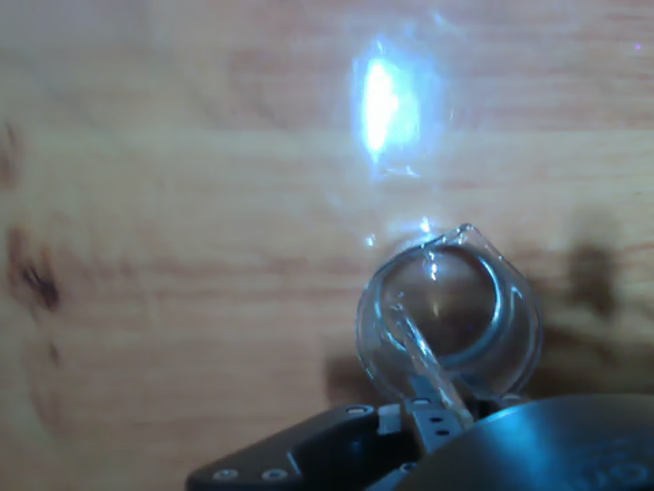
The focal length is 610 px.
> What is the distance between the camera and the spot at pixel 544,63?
Approx. 37.5 centimeters
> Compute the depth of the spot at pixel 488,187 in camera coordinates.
Approx. 38.6 centimeters
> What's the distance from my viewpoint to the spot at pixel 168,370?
Approx. 42.2 centimeters
